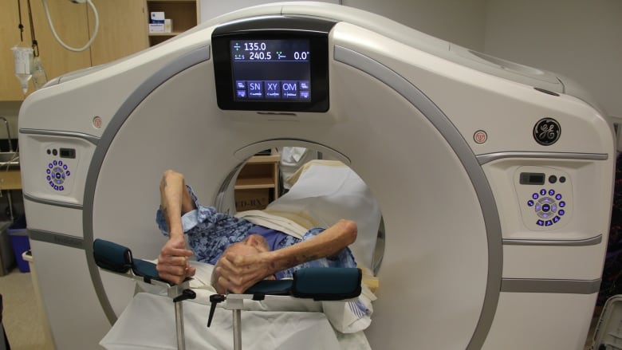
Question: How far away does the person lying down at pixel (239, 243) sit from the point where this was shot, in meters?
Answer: It's 1.885 meters away.

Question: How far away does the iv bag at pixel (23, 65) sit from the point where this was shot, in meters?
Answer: It's 2.551 meters away.

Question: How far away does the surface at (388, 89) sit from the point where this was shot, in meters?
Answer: It's 1.634 meters away.

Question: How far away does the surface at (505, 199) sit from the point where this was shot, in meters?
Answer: It's 1.634 meters away.

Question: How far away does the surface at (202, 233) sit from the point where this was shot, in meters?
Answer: It's 2.043 meters away.

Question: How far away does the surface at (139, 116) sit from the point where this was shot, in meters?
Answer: It's 1.836 meters away.

